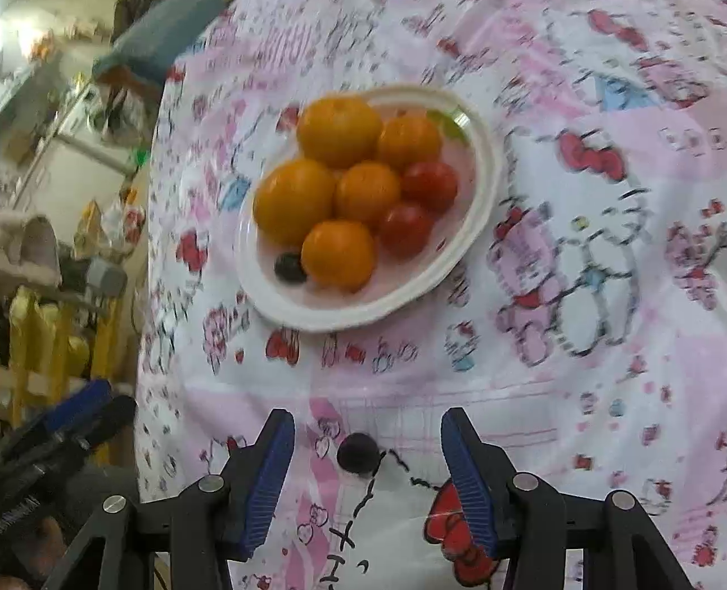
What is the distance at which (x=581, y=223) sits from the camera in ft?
0.499

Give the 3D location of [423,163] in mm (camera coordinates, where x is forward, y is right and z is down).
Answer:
(193, 35, -78)

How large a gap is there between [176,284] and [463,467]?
285 millimetres

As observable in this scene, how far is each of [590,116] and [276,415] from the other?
23.7cm

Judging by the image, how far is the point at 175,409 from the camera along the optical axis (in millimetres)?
243

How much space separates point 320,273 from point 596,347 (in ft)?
0.496

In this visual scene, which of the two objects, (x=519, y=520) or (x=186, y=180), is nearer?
(x=519, y=520)

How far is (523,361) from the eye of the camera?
15.0cm

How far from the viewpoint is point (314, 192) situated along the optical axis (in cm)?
21.0

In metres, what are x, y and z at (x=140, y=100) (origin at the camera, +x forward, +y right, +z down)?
(0.417, -0.361, -0.331)

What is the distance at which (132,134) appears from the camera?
0.639 meters

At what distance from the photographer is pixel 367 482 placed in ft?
0.556

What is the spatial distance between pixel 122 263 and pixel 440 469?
83.80 inches

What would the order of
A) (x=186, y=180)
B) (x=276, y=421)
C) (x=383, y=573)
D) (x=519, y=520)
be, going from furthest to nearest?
(x=186, y=180) > (x=383, y=573) > (x=276, y=421) > (x=519, y=520)

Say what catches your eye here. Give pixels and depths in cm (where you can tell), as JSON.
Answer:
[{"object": "yellow rack", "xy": [20, 353]}, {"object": "loose dark grape", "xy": [358, 453], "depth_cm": 17.1}]

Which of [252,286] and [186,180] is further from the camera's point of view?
[186,180]

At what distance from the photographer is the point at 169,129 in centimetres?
40.0

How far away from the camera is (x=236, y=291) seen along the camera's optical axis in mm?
256
